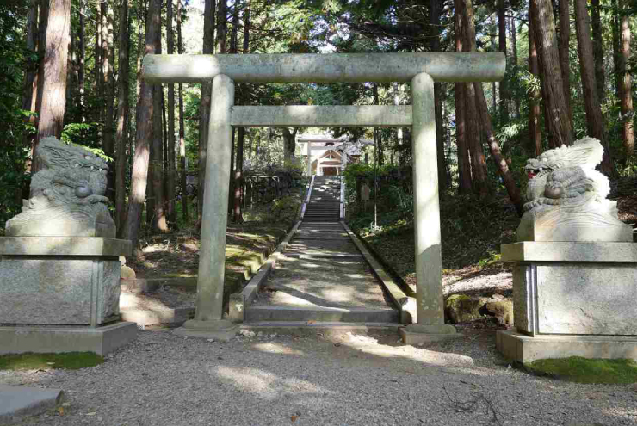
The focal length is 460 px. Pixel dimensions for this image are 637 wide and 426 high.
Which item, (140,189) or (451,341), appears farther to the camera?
(140,189)

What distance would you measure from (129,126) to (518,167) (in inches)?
674

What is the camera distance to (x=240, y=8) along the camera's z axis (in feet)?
46.2

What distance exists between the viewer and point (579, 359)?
3973 millimetres

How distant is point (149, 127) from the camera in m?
9.48

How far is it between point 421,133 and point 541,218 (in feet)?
6.58

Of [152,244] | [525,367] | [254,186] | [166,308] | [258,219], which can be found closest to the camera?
[525,367]

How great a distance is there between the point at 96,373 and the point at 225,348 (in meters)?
1.36

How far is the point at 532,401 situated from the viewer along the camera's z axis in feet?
10.9

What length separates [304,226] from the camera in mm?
20781

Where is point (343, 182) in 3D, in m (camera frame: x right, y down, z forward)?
(1.59, -1.89, 28.72)

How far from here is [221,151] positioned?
5.82 m

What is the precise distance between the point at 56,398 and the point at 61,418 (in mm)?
205

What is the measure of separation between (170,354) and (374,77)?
4.10m

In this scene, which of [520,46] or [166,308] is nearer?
[166,308]

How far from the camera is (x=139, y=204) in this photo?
30.5ft

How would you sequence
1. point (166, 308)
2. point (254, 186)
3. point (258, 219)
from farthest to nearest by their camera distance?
point (254, 186) > point (258, 219) > point (166, 308)

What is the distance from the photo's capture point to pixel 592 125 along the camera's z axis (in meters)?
8.56

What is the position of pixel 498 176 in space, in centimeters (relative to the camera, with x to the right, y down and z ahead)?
(620, -124, 1573)

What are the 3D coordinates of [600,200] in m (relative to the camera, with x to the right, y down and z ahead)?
(2.58, -0.12, 4.19)

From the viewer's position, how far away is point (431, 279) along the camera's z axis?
18.1 ft

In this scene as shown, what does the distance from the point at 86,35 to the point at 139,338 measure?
21.0 meters
